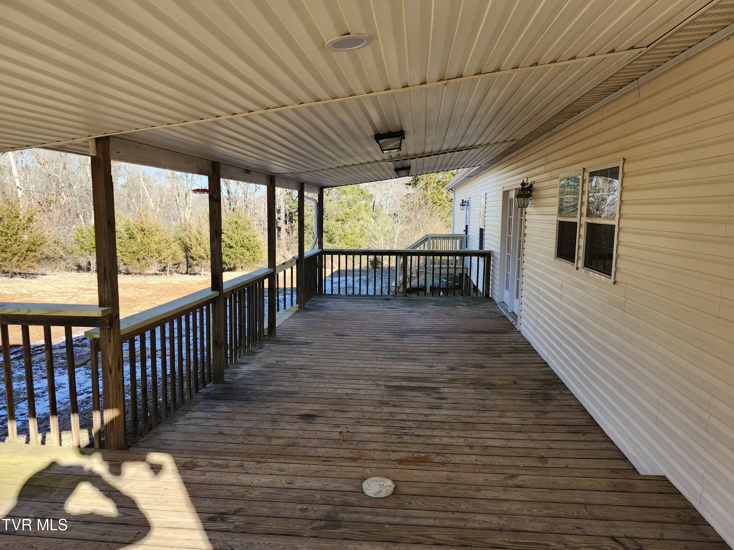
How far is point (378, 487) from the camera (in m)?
2.861
